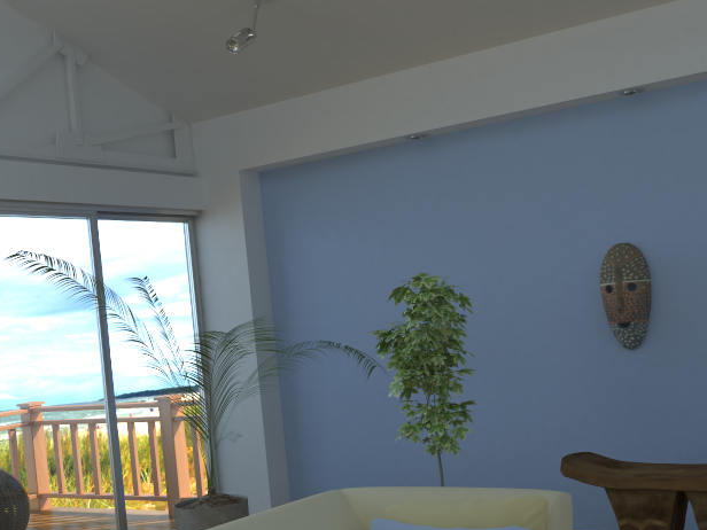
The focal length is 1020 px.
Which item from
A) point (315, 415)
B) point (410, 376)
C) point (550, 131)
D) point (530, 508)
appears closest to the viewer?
point (530, 508)

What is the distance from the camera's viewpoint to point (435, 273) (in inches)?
227

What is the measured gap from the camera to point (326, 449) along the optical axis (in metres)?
6.18

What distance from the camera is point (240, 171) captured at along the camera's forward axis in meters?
6.29

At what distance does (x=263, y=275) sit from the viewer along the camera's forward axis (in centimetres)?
637

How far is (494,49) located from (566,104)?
473 mm

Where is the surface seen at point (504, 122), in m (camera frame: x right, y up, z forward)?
(0.81, 0.76, 5.54)

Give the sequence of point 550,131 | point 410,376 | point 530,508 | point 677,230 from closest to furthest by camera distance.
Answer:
point 530,508
point 410,376
point 677,230
point 550,131

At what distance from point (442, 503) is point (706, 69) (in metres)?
2.70

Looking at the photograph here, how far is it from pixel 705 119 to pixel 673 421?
1.47m

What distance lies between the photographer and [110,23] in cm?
551

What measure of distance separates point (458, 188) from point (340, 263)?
2.91ft

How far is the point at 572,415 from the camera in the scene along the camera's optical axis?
17.5ft

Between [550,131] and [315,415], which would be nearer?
[550,131]

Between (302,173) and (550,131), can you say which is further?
(302,173)

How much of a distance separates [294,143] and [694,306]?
244 cm

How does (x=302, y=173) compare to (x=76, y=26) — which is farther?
(x=302, y=173)

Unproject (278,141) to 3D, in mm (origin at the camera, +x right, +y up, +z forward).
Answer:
(-449, 732, 6112)

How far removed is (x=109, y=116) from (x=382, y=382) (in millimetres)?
2230

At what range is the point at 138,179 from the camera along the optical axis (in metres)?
5.96

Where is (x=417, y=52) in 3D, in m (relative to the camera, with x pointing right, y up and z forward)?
(0.33, 1.12, 5.47)

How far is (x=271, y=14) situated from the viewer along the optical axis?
17.3 ft

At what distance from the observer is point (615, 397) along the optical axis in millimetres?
5210
